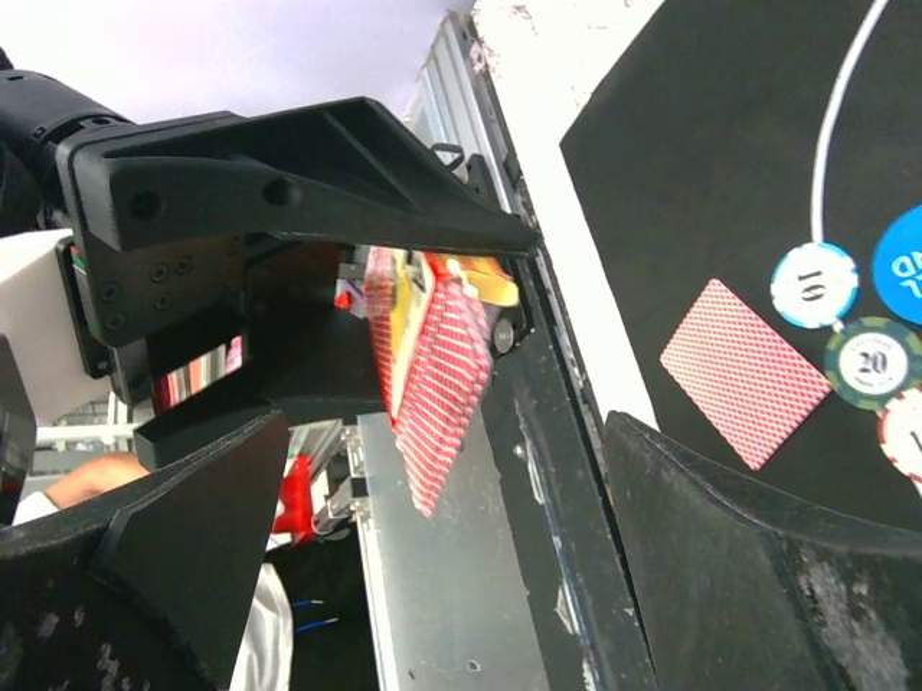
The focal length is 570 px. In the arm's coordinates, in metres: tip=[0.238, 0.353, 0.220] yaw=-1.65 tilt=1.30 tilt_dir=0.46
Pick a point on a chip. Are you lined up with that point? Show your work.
Chip: pixel (875, 353)
Going straight down, the gripper lands at: (460, 423)
Offset right in the picture ≈ 0.009 m
Offset up in the picture ≈ 0.025 m
Picture right, in the arm's axes = (cos(yaw), sin(yaw)) = (cos(-1.65), sin(-1.65)) = (-0.079, -0.997)
Picture up, in the arm's axes = (-sin(yaw), cos(yaw)) = (0.997, -0.079)
Move = offset right × picture right + offset up × picture up = 0.009 × (-0.079, -0.997) + 0.025 × (0.997, -0.079) = (0.024, -0.011) m
New position = tip + move = (0.238, 0.353) + (0.024, -0.011) = (0.262, 0.342) m
Length of the move = √(0.024² + (-0.011)²) = 0.026 m
Lined up (within 0.02 m)? 0.026 ≥ 0.02, so no
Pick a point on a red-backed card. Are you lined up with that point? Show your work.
Red-backed card: pixel (741, 373)
Going straight down, the gripper lands at: (460, 423)
Offset right in the picture ≈ -0.059 m, after correcting for the viewing angle (in raw pixels, the point is right of the landing spot)
Offset up in the picture ≈ 0.020 m
Picture right, in the arm's axes = (cos(yaw), sin(yaw)) = (cos(-1.65), sin(-1.65)) = (-0.079, -0.997)
Picture up, in the arm's axes = (-sin(yaw), cos(yaw)) = (0.997, -0.079)
Move = offset right × picture right + offset up × picture up = -0.059 × (-0.079, -0.997) + 0.020 × (0.997, -0.079) = (0.025, 0.057) m
New position = tip + move = (0.238, 0.353) + (0.025, 0.057) = (0.263, 0.410) m
Length of the move = √(0.025² + 0.057²) = 0.062 m
Lined up (within 0.02 m)? 0.062 ≥ 0.02, so no
